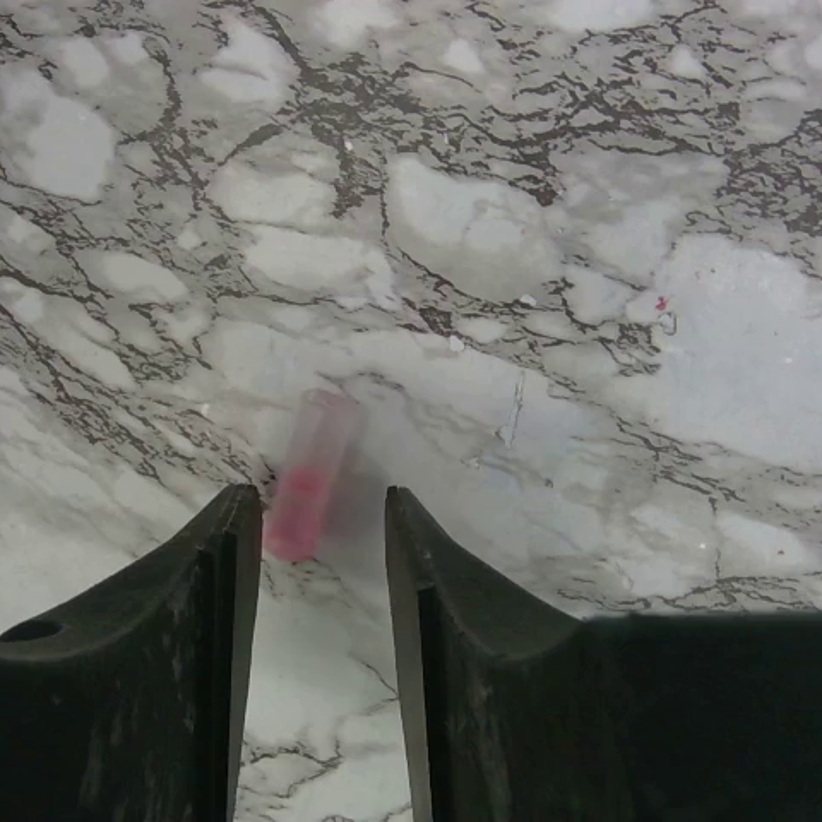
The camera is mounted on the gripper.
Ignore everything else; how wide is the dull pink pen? ~0.012 m
